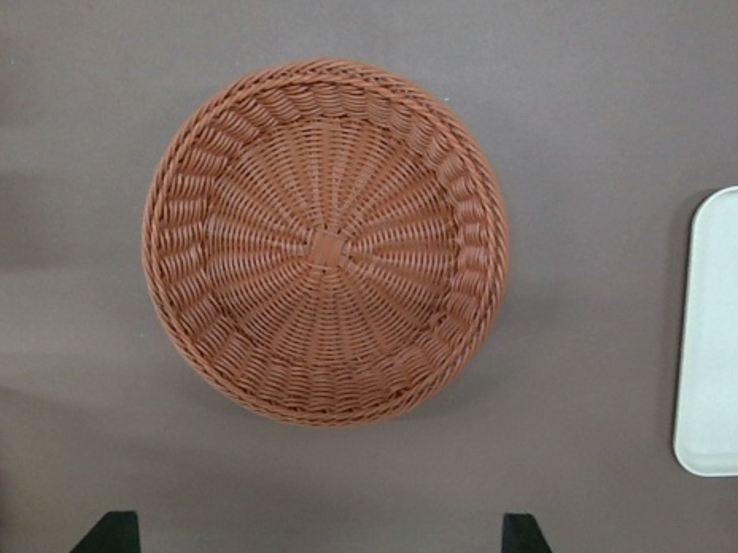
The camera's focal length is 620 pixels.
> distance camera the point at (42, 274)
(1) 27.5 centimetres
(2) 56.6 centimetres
(2) 56.6 centimetres
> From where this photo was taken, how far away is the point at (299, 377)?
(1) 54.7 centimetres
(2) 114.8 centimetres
(1) 54.7 centimetres
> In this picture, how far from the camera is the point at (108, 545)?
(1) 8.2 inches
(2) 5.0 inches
(2) 5.0 inches
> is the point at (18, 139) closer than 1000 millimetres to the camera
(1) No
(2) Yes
(2) Yes
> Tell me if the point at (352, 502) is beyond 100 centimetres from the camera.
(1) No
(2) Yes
(1) No
